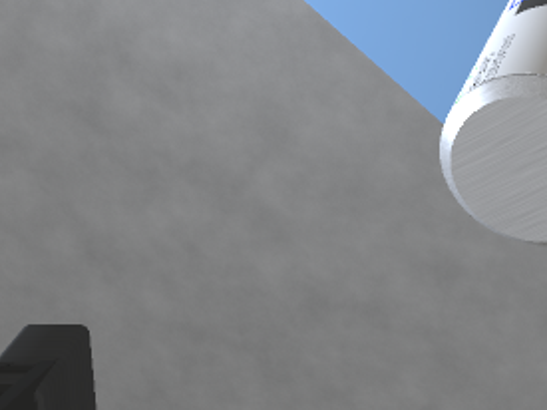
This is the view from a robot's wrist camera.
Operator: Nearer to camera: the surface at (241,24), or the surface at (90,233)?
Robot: The surface at (241,24).
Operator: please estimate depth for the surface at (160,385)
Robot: About 1.56 m.
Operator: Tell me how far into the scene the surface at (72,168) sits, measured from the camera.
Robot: About 1.42 m.
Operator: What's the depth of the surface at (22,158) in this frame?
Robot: About 1.44 m.
